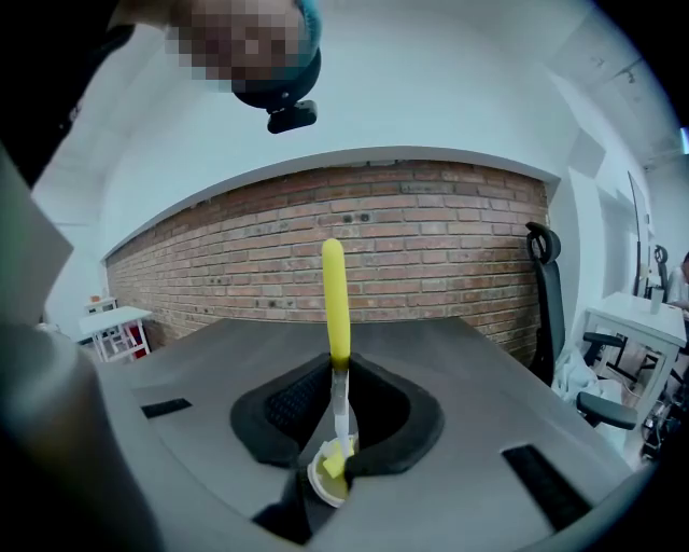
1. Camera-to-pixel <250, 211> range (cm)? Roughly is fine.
Roughly 71 centimeters from the viewpoint.
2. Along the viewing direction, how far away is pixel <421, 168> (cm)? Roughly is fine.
That's 59 centimeters.
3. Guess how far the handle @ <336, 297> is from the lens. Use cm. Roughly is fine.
Approximately 10 centimeters.
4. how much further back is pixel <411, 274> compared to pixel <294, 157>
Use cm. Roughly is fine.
Depth difference is 13 centimeters.
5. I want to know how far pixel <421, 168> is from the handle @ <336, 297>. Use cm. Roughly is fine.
roughly 76 centimeters
